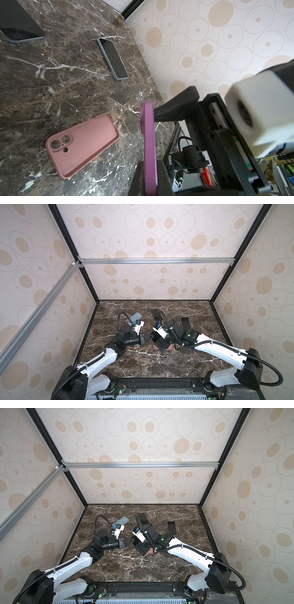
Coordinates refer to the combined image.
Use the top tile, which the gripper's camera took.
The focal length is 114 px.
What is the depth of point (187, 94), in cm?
14.7
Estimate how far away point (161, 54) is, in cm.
70.5
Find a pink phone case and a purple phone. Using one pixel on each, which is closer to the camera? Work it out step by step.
Pink phone case: pixel (86, 142), depth ≈ 24.4 cm
Purple phone: pixel (148, 149), depth ≈ 7.6 cm
Compare the depths: 7.6 < 24.4
Answer: purple phone
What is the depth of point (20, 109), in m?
0.182
